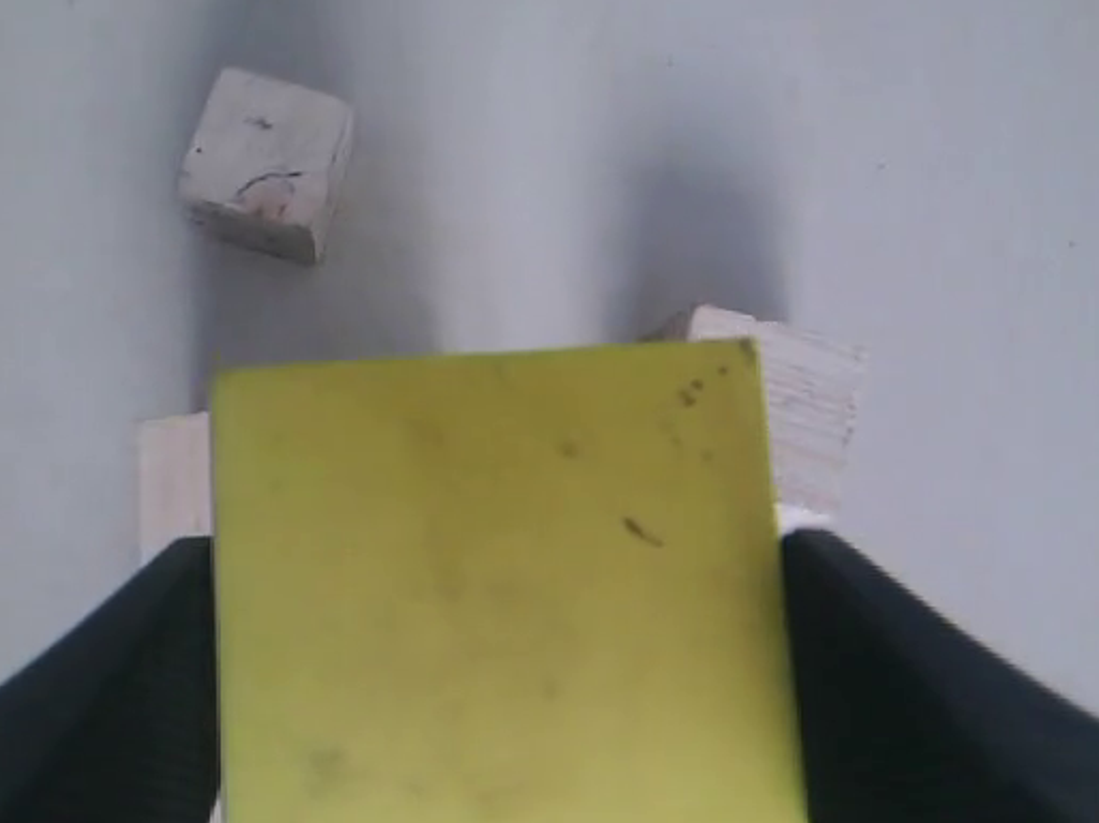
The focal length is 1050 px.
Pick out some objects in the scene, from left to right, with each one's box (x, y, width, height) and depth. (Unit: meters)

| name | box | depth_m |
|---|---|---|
| white wooden block | [180, 69, 173, 195] | 0.295 |
| white wooden block | [660, 306, 205, 217] | 0.289 |

